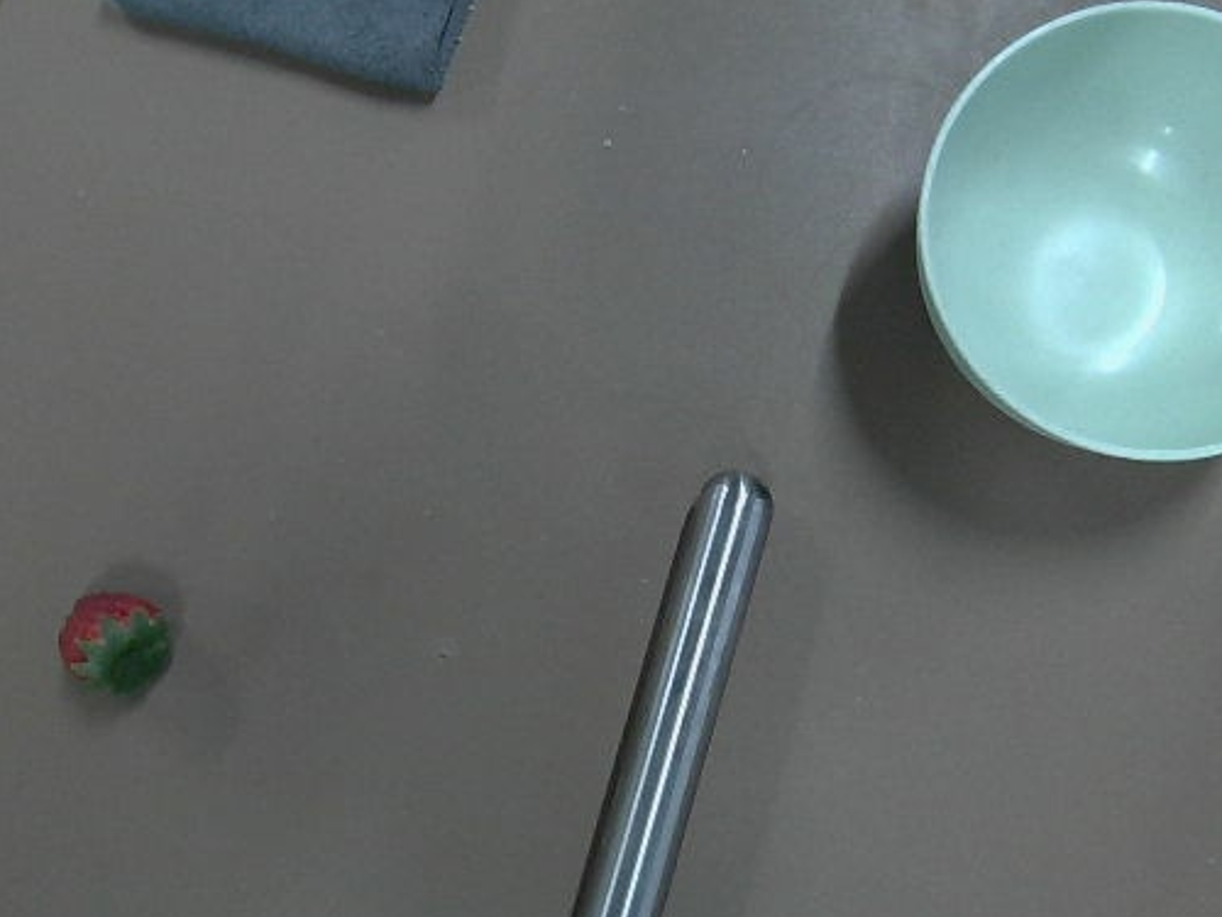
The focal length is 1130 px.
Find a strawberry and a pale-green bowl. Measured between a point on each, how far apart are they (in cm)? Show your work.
Strawberry: pixel (116, 646), depth ≈ 34.8 cm
Pale-green bowl: pixel (1152, 213), depth ≈ 36.4 cm
Difference in the image plane ≈ 35.4 cm
Depth difference = 36.4 − 34.8 = 1.6 cm
Straight-line distance = √(difference in the image plane² + depth difference²) = √(35.4² + 1.6²) = 35.4 cm
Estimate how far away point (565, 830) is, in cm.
36.5
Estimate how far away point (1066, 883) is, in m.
0.360
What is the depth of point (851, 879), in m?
0.362
